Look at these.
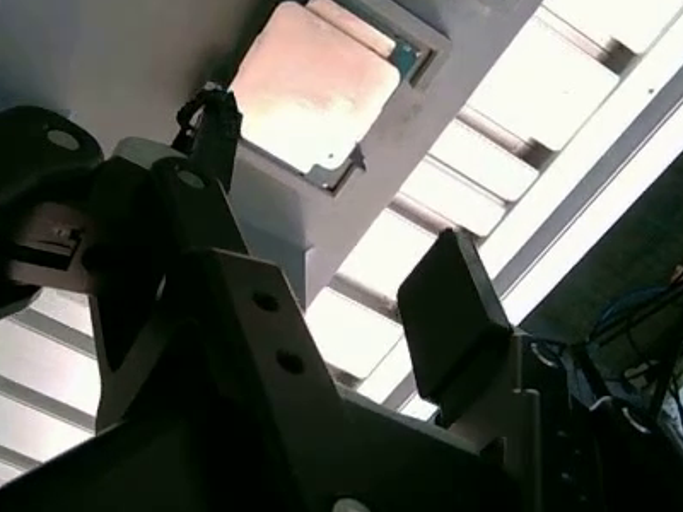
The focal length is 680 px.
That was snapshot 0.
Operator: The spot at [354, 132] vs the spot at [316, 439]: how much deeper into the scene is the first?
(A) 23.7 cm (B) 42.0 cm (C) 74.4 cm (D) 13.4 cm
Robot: (D) 13.4 cm
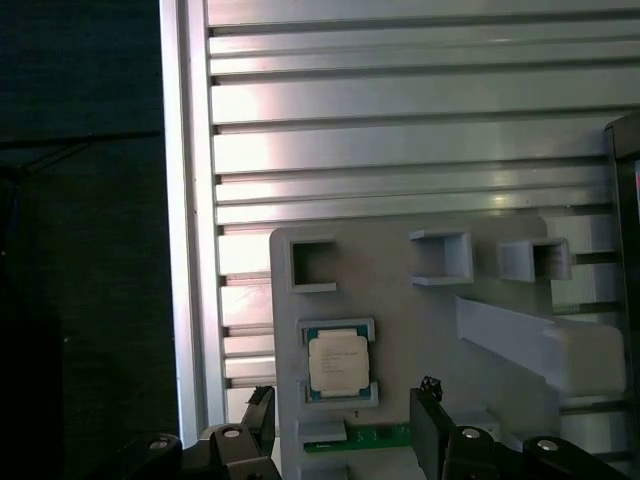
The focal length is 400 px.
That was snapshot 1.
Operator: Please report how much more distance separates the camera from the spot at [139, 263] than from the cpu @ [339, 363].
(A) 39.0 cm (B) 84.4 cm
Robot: (B) 84.4 cm
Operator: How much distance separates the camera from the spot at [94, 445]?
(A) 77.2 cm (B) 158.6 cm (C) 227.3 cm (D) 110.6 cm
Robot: (D) 110.6 cm
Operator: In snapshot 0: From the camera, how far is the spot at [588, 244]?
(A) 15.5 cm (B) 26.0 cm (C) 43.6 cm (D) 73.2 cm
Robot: (B) 26.0 cm
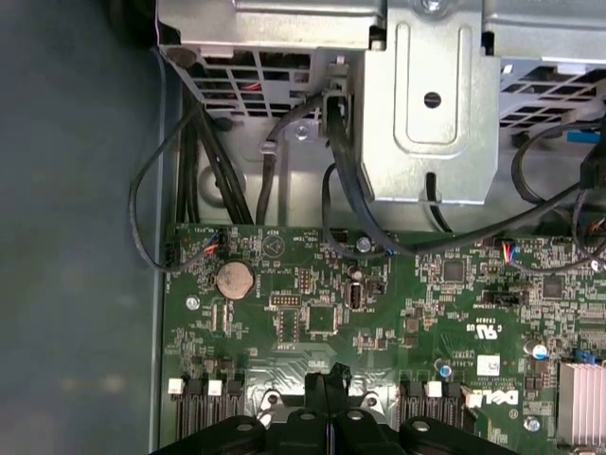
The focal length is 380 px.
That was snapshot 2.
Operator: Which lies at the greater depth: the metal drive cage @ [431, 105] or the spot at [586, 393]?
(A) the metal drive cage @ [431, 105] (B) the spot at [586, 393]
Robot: (B) the spot at [586, 393]
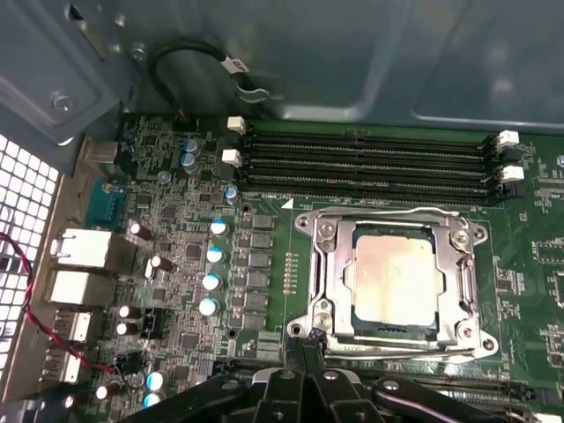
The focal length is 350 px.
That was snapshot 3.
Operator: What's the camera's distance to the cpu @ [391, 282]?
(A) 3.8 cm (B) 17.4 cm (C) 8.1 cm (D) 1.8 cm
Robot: (B) 17.4 cm
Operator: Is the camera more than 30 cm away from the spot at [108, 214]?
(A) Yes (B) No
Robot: (B) No
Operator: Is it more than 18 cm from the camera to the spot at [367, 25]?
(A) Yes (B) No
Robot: (B) No
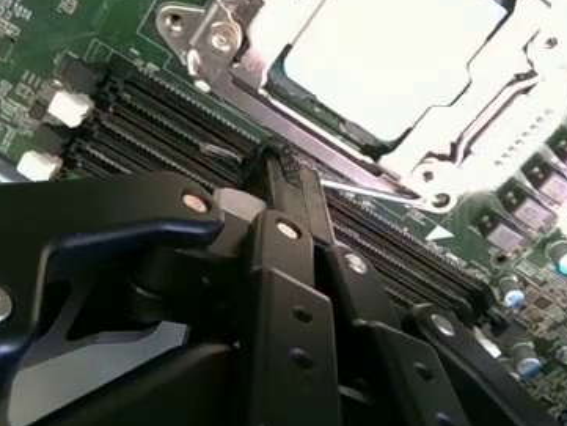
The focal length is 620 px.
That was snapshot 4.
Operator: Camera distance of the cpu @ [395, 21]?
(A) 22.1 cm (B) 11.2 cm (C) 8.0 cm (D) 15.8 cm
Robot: (D) 15.8 cm
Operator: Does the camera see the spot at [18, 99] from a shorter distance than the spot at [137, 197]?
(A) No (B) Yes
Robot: (A) No
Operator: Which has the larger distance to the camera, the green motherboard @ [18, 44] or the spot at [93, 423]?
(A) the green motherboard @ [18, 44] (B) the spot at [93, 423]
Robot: (A) the green motherboard @ [18, 44]
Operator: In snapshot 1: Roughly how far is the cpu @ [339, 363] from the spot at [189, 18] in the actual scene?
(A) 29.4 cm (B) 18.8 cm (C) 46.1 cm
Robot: (A) 29.4 cm
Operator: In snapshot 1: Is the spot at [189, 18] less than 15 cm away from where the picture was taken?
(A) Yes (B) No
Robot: (B) No
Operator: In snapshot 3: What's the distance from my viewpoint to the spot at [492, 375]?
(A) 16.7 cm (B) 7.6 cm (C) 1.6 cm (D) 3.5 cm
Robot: (A) 16.7 cm
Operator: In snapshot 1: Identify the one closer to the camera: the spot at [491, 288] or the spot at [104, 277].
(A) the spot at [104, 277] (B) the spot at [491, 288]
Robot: (B) the spot at [491, 288]
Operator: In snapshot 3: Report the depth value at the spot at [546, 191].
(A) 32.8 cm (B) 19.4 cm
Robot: (B) 19.4 cm
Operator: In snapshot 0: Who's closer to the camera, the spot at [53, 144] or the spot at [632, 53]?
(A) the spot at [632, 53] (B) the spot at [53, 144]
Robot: (B) the spot at [53, 144]
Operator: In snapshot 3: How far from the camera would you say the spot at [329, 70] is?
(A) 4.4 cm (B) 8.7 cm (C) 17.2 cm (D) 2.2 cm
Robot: (C) 17.2 cm
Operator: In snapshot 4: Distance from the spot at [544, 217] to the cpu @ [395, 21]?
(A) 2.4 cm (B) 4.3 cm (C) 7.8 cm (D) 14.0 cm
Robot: (C) 7.8 cm
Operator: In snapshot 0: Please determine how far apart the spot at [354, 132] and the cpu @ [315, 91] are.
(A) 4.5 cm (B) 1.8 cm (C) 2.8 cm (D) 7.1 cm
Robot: (B) 1.8 cm
